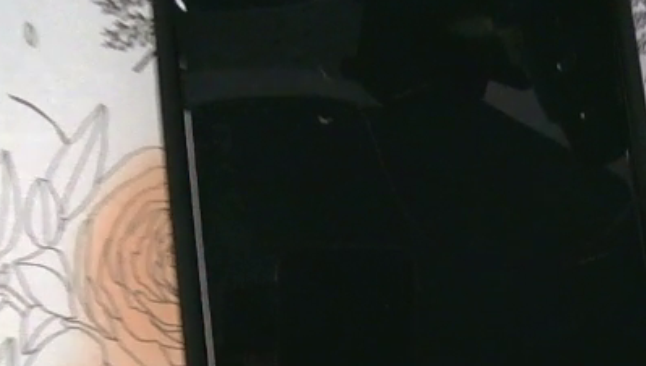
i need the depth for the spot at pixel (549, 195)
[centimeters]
11.4 cm.
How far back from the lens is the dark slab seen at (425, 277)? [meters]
0.111 m.
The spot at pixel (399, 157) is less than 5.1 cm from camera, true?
No.
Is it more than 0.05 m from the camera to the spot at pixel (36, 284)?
Yes.
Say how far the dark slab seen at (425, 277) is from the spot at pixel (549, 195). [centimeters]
2.5 cm.
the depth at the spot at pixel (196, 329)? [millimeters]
109 mm.
